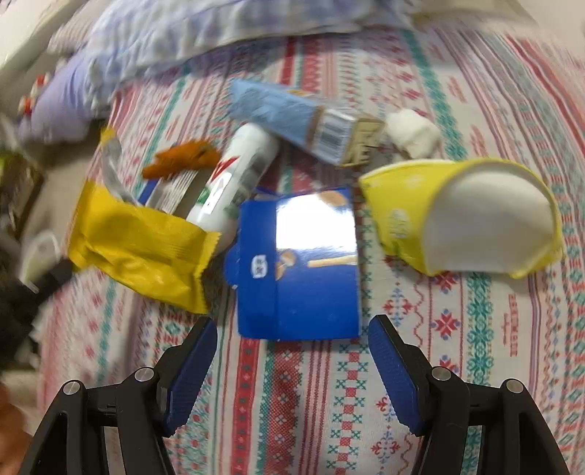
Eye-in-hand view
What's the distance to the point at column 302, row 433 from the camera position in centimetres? 14.1
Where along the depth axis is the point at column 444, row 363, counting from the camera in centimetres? 13.3
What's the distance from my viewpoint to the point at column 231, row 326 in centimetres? 17.8
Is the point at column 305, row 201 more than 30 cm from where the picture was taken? Nope
